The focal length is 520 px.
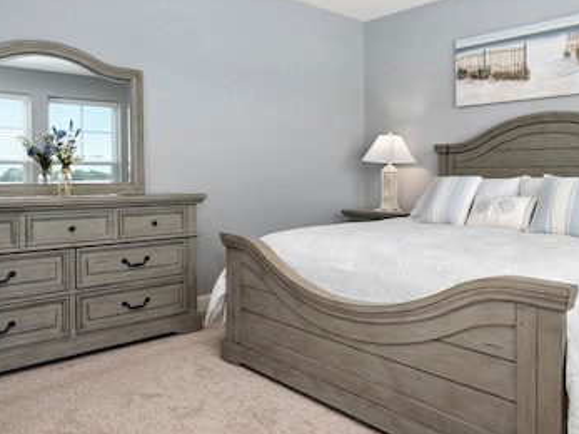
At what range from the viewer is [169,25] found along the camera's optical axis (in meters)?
3.75

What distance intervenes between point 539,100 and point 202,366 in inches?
111

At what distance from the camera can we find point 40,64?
10.8ft

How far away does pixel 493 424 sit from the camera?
1565 millimetres

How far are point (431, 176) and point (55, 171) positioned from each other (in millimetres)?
2729

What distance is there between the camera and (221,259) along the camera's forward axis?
13.3 ft

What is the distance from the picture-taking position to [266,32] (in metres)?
4.22

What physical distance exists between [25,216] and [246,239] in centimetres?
114

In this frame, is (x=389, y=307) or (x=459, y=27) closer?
(x=389, y=307)

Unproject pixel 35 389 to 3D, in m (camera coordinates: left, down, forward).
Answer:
(1.17, 0.82, 2.74)

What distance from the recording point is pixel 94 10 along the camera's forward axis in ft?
11.4

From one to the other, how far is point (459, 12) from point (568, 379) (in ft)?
11.3

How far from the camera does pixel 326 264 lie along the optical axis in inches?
90.7

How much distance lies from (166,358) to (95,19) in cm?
212

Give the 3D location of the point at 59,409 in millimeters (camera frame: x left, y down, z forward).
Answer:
(967, 832, 2482)

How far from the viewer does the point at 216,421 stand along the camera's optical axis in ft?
7.37

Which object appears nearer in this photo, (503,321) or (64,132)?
(503,321)

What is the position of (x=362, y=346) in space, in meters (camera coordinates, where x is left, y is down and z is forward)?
(-0.30, 0.52, 2.08)

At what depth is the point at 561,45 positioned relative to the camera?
3285 millimetres

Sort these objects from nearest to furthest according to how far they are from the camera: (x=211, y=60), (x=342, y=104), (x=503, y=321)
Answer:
(x=503, y=321)
(x=211, y=60)
(x=342, y=104)

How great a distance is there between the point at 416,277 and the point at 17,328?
2.15 metres

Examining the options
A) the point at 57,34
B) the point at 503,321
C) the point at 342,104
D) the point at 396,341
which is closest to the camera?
the point at 503,321
